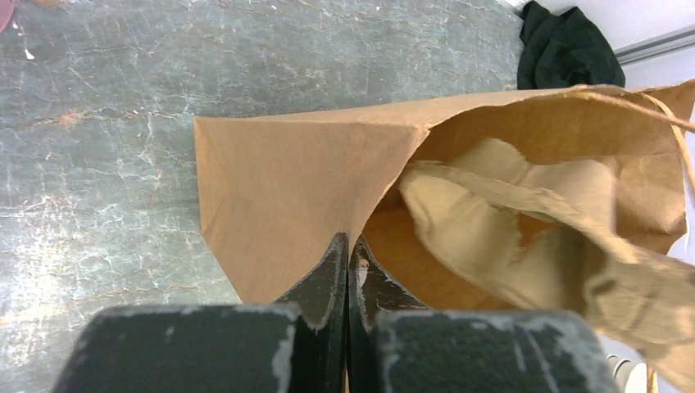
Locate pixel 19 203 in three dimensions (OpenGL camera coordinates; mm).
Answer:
(-279, -5, -293)

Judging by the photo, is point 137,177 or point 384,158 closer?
point 384,158

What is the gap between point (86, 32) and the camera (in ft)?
1.039

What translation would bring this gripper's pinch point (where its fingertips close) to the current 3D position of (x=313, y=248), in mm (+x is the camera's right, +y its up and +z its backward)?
(-17, -5, -16)

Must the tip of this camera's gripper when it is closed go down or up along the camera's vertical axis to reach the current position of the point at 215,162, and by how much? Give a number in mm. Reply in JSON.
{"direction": "up", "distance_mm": 49}

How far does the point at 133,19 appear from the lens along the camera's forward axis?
33.5 centimetres

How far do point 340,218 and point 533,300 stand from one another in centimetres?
9.2

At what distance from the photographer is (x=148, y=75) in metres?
0.341

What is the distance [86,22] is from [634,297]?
43.7 cm

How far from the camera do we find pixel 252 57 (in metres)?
0.392

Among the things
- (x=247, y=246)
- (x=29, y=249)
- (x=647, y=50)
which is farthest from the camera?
(x=647, y=50)

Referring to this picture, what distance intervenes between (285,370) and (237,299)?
1.250ft

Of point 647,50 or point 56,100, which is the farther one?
point 647,50

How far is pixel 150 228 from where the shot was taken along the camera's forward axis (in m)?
0.341

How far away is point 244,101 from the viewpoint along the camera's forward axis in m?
0.388

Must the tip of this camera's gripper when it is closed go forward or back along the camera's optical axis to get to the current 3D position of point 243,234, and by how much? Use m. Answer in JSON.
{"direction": "forward", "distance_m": 0.107}

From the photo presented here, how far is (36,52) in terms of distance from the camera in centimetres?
30.0

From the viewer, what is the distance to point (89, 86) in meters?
0.318

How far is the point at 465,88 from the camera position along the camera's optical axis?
56.2 cm

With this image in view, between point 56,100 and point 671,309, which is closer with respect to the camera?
point 671,309

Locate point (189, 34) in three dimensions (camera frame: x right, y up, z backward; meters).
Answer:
(-0.167, 0.167, -0.360)

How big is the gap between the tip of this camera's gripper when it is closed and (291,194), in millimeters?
48

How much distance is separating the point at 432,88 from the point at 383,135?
0.450 meters

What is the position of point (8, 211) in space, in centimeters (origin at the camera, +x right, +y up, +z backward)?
(-28.4, -1.2, -29.0)

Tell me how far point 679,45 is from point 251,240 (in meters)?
0.857

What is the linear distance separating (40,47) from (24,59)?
0.61 inches

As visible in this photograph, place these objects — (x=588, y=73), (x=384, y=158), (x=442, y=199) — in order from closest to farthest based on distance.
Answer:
(x=384, y=158), (x=442, y=199), (x=588, y=73)
